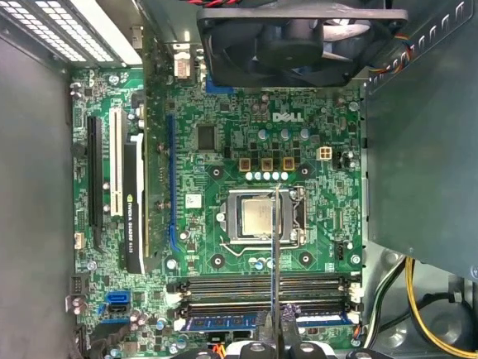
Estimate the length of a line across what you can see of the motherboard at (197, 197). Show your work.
True span: about 24.3 cm
Opposite edges: (74, 197), (360, 197)
Span in pixels = 360 - 74 = 286 px
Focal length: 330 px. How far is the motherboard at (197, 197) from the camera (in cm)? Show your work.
Depth = focal length * true span / span in pixels = 330 * 24.3 / 286 = 28.0 cm
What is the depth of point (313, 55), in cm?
18.1
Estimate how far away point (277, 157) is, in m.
0.28
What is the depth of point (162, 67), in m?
0.24
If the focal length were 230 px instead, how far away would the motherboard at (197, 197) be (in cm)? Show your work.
Depth = focal length * true span / span in pixels = 230 * 24.3 / 286 = 19.5 cm
